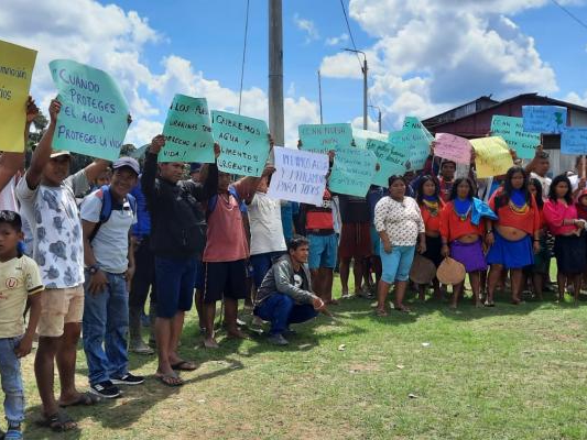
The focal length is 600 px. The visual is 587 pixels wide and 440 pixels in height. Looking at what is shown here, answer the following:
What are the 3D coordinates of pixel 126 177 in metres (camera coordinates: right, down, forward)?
(-1.29, -0.33, 4.63)

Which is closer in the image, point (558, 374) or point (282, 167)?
point (558, 374)

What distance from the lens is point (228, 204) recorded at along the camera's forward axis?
6.24m

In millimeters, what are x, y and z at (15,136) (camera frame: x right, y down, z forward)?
(-1573, -471, 3395)

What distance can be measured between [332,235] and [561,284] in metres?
3.33

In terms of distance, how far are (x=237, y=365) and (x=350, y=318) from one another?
7.70 ft

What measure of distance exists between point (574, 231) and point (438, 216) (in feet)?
6.12

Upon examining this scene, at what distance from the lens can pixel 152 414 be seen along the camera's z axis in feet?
14.4

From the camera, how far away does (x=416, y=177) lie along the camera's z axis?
31.7ft

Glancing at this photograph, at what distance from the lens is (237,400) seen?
4.65m

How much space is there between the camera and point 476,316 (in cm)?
771

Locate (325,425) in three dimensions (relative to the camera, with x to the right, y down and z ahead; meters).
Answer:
(0.22, 1.41, 4.13)

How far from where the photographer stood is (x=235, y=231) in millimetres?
6280

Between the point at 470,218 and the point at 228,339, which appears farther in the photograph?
the point at 470,218

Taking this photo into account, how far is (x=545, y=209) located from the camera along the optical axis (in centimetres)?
850

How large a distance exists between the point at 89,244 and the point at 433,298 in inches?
224

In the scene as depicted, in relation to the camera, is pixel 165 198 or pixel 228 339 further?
pixel 228 339

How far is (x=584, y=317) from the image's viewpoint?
7.18 meters

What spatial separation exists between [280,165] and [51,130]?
3458 millimetres

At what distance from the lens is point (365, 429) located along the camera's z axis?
13.2 ft

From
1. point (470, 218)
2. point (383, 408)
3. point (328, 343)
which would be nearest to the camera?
point (383, 408)

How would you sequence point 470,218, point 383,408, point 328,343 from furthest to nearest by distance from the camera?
point 470,218, point 328,343, point 383,408

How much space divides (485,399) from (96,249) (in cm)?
317
